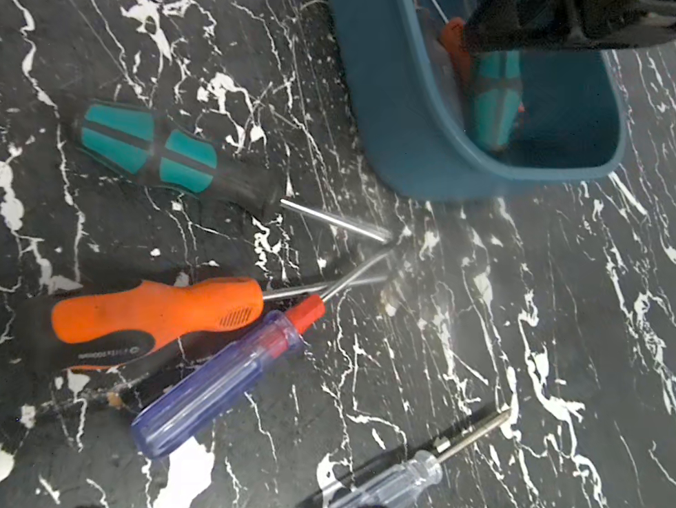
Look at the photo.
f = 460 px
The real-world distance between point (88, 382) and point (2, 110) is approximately 0.114 m.
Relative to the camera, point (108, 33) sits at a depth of 0.209 m.
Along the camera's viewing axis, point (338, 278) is 0.255 m out.
